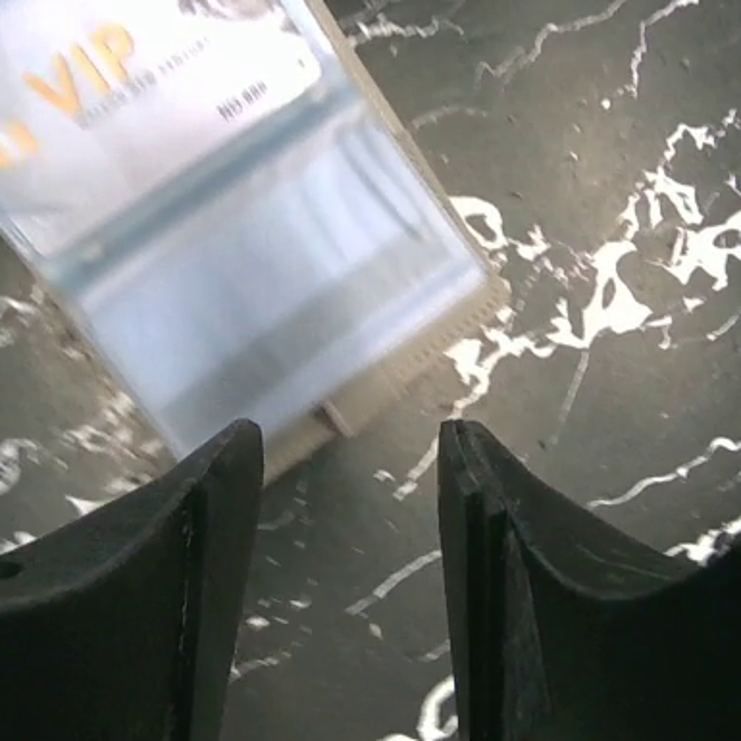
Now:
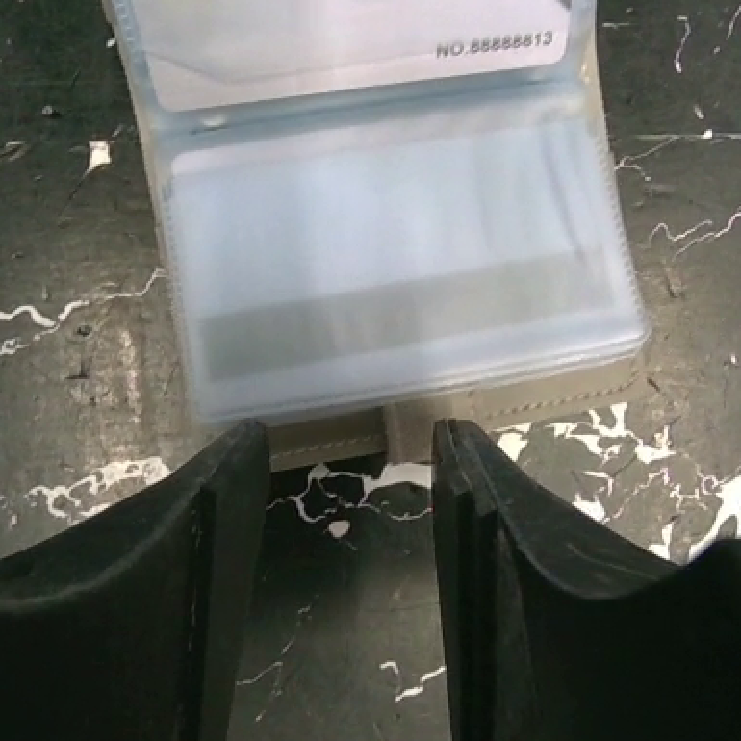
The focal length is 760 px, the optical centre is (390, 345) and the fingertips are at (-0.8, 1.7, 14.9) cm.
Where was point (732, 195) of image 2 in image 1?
[534, 21]
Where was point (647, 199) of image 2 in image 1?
[465, 47]
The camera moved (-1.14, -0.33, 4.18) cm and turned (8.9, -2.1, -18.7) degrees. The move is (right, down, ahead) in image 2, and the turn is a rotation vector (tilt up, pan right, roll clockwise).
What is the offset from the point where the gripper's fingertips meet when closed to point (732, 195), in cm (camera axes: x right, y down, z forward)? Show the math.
In image 1: (534, 21)
Lens distortion: small
With the camera's turn undone = (534, 21) rotated by (-8.9, 2.1, 18.7) degrees = (630, 213)
Disparity in x = 630 - 732 = -102 px
Pixels from centre = 630 - 390 = 240 px
Depth = (focal length * move right - pixels from centre * move ahead) / disparity = (760 * (-1.14) - 240 * 4.18) / (-102) = (-866.4 - 1003.2) / (-102) = -1869.6 / (-102) = 18.3 cm
Right of the camera = (x - centre x) * depth / focal length = (732 - 390) * 18.3 / 760 = 8.2 cm
Down from the camera = (y - centre y) * depth / focal length = (195 - 345) * 18.3 / 760 = -3.6 cm
From the fingertips = (right, down, depth) - fingertips = (8.2, -3.6, 18.3) - (-0.8, 1.7, 14.9) = (9.0, -5.3, 3.4) cm
Would closing now pinch that exact spot? no
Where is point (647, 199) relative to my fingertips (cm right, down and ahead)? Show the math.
In image 1: (465, 47)
Lens distortion: small
With the camera's turn undone = (465, 47) rotated by (-8.9, 2.1, 18.7) degrees = (559, 215)
Disparity in x = 559 - 647 = -88 px
Pixels from centre = 559 - 390 = 169 px
Depth = (focal length * move right - pixels from centre * move ahead) / disparity = (760 * (-1.14) - 169 * 4.18) / (-88) = (-866.4 - 706.42) / (-88) = -1572.82 / (-88) = 17.9 cm
Right of the camera = (x - centre x) * depth / focal length = (647 - 390) * 17.9 / 760 = 6.1 cm
Down from the camera = (y - centre y) * depth / focal length = (199 - 345) * 17.9 / 760 = -3.4 cm
From the fingertips = (right, down, depth) - fingertips = (6.1, -3.4, 17.9) - (-0.8, 1.7, 14.9) = (6.9, -5.1, 3.0) cm
Would closing now pinch that exact spot? no
